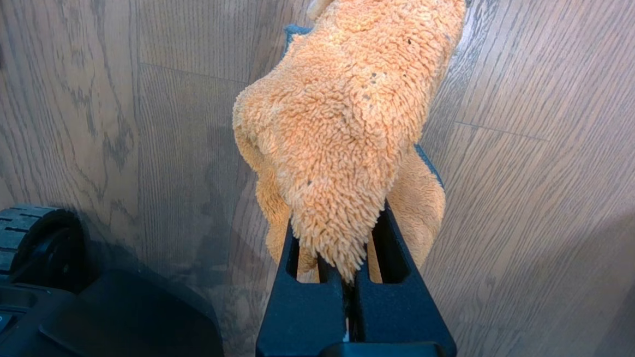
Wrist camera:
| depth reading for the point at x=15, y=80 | 16.0 in |
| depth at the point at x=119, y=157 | 17.8 in |
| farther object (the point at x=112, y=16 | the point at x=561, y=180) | The point at x=561, y=180 |
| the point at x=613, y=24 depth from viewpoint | 16.1 in |
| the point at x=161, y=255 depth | 20.3 in |
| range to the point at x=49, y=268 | 16.6 in |
